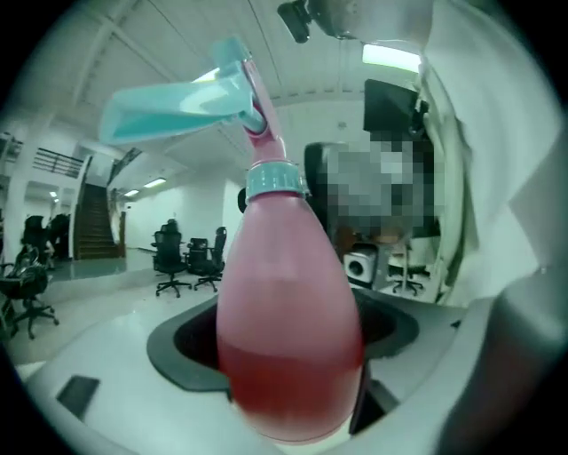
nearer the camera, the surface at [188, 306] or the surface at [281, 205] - The surface at [281, 205].
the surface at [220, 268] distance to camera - 2.26 m.
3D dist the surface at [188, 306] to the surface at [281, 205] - 2.13 m.
